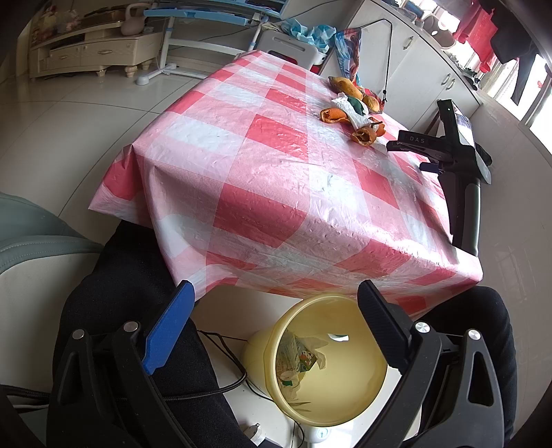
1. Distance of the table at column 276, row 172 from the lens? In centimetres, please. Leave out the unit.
14.2
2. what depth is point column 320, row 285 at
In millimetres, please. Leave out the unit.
249
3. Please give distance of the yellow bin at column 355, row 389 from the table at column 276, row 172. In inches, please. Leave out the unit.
15.2
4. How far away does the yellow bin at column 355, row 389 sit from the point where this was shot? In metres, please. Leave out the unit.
0.274
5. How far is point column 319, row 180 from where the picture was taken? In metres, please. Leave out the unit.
0.159
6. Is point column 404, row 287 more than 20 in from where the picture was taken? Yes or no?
no
